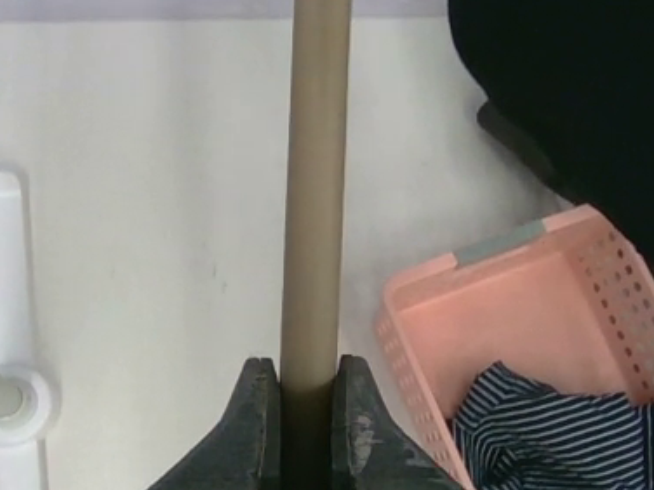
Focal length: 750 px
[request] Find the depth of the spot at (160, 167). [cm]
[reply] Close to 63.2 cm.
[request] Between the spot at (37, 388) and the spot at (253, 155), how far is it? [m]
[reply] Around 0.259 m.
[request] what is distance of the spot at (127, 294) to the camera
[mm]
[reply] Roughly 591 mm.
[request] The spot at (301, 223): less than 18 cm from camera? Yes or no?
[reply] Yes.
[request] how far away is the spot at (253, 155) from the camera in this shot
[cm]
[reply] The camera is 65.1 cm from the spot at (253, 155).
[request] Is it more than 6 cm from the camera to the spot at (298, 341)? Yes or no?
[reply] Yes.
